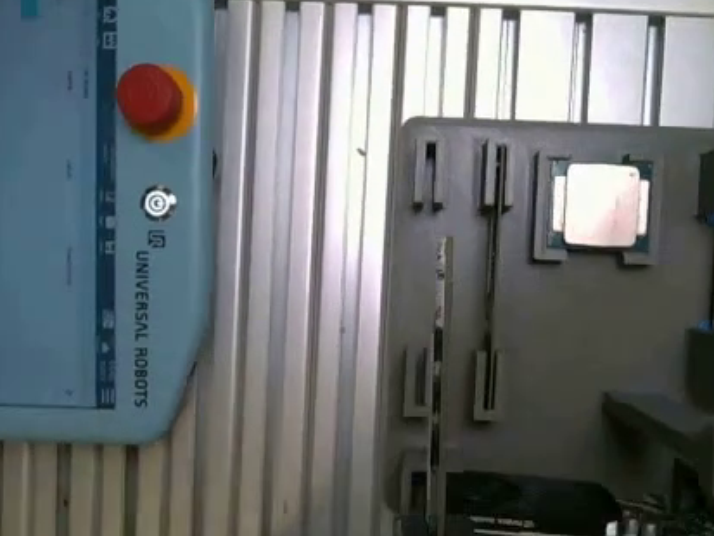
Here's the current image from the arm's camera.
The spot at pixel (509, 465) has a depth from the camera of 36.0 cm.
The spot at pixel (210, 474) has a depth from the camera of 38.1 cm.
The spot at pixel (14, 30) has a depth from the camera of 36.0 cm.
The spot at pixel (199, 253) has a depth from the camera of 34.7 cm.
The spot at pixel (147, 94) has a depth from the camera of 33.0 cm.
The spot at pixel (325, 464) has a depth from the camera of 37.8 cm.
